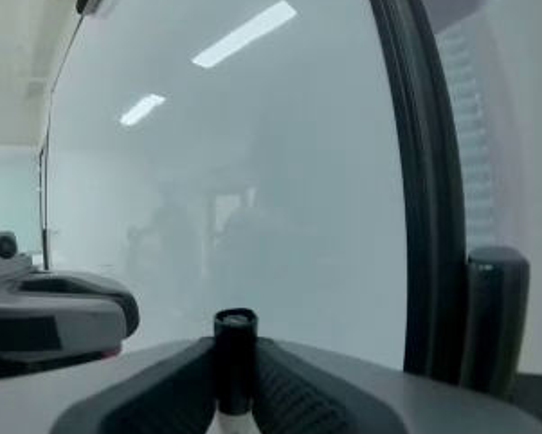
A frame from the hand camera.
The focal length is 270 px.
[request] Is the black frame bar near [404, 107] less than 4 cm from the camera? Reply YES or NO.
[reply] NO
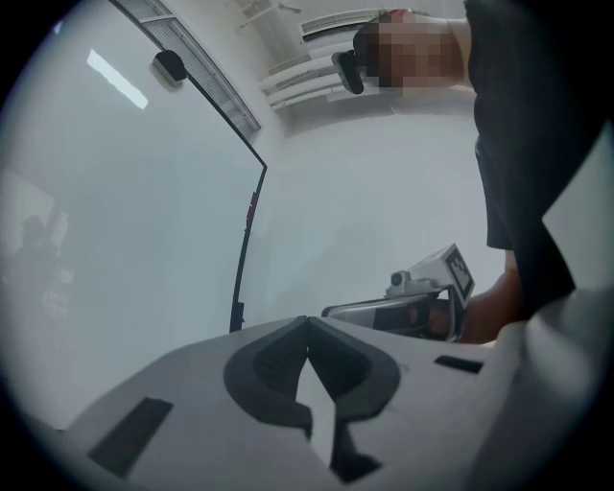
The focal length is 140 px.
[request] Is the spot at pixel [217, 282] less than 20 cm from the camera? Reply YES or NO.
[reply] NO
